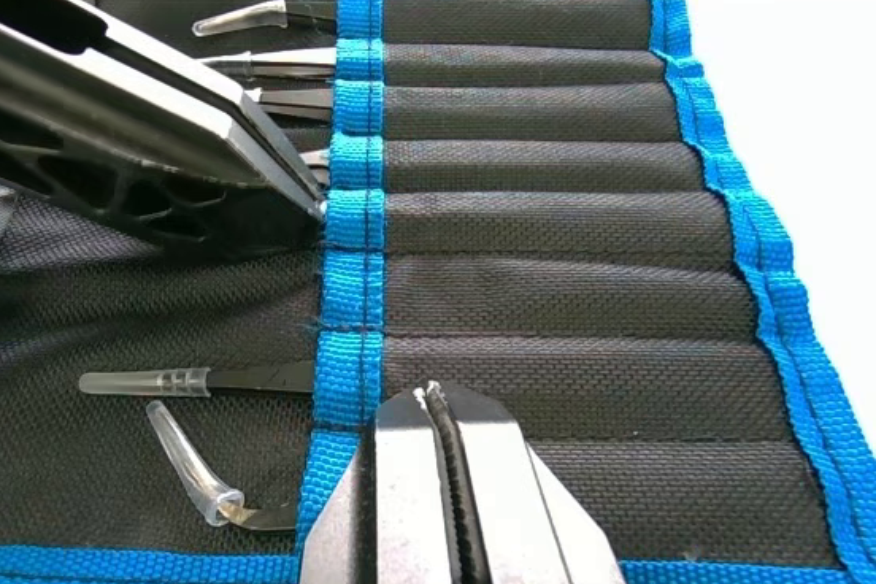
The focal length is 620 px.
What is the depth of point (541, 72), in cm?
15.6
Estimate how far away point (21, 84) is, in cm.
9.7
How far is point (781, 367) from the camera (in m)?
0.110
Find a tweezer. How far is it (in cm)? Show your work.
Pixel: (270, 378)
Edges: (79, 384), (313, 376)
Apparent size = √((313 − 79)² + (384 − 376)²) = 234 px
Real size ≈ 4.5 cm
Depth = focal length × real size / apparent size = 620 × 4.5 / 234 = 11.9 cm
